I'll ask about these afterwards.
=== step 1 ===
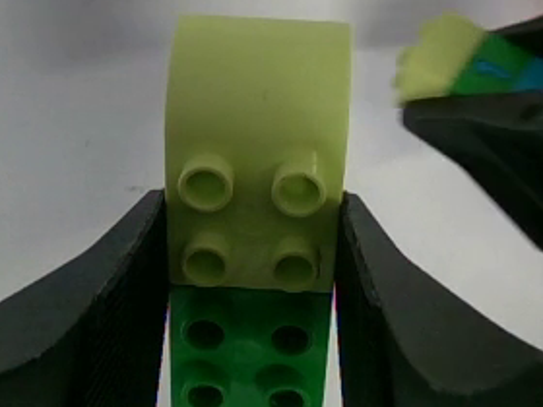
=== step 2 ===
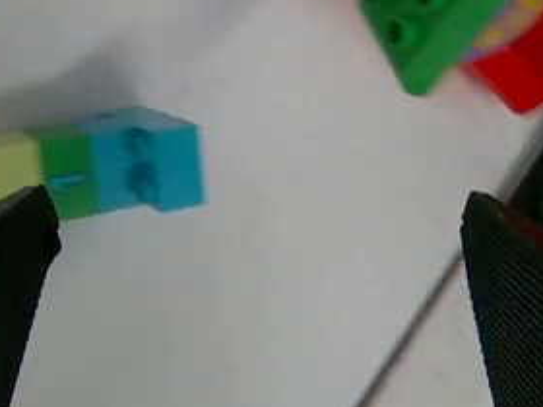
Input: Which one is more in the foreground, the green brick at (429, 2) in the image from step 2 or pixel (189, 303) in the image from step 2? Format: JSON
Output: {"value": "green brick at (429, 2) in the image from step 2"}
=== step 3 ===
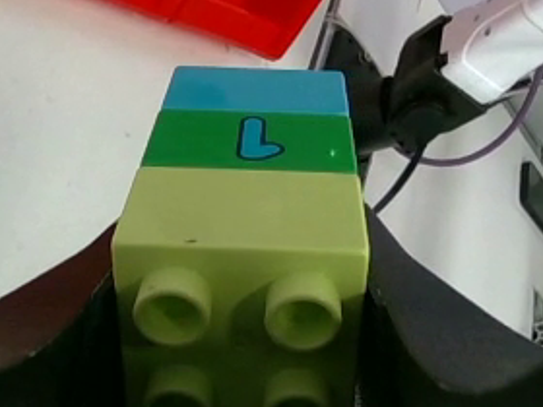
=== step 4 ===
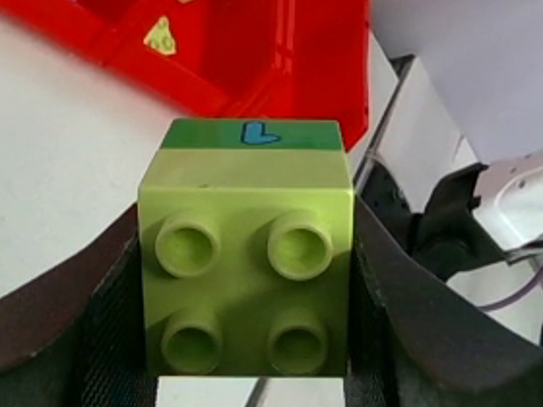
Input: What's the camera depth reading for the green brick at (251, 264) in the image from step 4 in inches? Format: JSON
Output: {"value_in": 4.4}
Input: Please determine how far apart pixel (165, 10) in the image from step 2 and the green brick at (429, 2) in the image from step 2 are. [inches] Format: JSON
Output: {"value_in": 7.2}
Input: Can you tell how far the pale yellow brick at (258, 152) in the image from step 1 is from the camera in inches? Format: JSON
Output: {"value_in": 5.1}
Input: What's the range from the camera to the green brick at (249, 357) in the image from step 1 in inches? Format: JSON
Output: {"value_in": 5.9}
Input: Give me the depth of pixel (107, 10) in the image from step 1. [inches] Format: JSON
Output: {"value_in": 10.6}
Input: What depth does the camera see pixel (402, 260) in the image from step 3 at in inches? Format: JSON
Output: {"value_in": 4.3}
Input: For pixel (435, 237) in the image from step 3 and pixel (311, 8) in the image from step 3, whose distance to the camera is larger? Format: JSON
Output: {"value": "pixel (435, 237) in the image from step 3"}
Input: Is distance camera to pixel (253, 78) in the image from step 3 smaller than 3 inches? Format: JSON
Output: {"value": false}
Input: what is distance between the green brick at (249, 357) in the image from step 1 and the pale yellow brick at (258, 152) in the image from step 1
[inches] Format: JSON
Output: {"value_in": 1.7}
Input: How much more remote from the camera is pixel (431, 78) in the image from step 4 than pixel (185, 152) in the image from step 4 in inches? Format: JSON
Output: {"value_in": 31.3}
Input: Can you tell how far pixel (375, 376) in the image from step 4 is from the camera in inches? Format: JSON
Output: {"value_in": 3.7}
